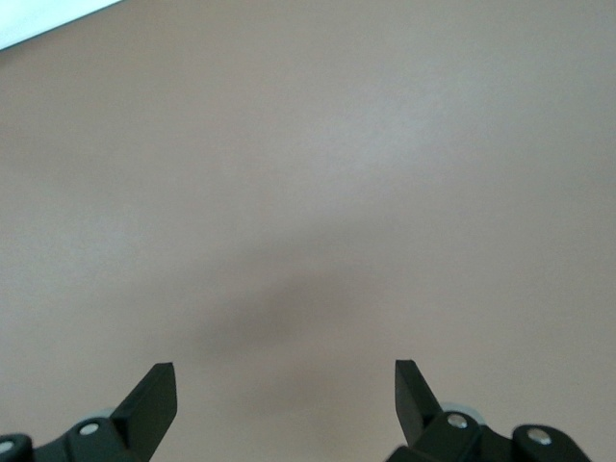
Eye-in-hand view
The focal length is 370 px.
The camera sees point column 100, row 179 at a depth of 57.4 centimetres.
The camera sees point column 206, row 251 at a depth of 57.5 centimetres.
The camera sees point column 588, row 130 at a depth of 51.1 centimetres.
